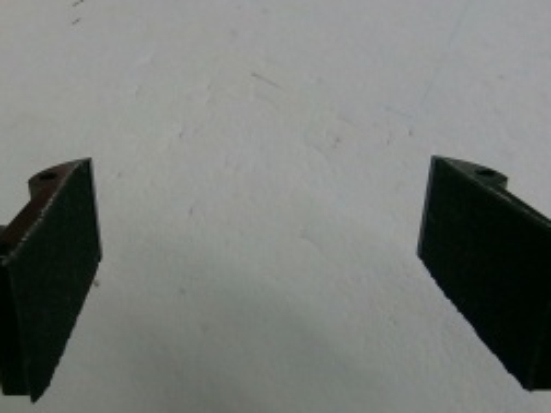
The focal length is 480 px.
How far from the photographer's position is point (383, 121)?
7.57 inches

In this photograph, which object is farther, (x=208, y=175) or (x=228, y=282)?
(x=208, y=175)

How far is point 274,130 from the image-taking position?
0.18 metres

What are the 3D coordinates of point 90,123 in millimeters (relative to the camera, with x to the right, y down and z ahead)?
(-70, -31, 171)

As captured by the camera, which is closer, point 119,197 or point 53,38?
point 119,197

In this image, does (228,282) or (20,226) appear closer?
(20,226)

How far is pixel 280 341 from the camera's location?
0.458 ft

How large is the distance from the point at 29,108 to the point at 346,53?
0.440 ft

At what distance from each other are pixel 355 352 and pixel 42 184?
99mm

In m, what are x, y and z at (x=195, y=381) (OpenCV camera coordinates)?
(-0.022, 0.048, 0.130)

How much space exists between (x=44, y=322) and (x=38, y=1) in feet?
0.62

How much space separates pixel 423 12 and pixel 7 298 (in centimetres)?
22.9

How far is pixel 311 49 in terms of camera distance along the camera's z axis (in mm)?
209

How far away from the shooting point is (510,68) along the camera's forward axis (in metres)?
0.22

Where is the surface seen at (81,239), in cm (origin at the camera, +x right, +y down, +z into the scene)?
(-3.7, 0.6, 8.7)

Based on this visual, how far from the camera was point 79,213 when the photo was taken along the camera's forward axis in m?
0.09

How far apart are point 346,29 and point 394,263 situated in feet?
0.38

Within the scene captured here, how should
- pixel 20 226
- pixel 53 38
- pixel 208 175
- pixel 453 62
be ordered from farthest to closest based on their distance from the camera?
pixel 453 62
pixel 53 38
pixel 208 175
pixel 20 226

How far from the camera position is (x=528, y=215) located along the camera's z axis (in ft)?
0.26

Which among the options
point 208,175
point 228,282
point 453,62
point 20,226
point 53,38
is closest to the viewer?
point 20,226

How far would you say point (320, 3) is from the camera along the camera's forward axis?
0.748ft

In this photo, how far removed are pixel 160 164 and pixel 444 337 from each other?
0.348 ft

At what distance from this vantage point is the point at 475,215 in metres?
0.09
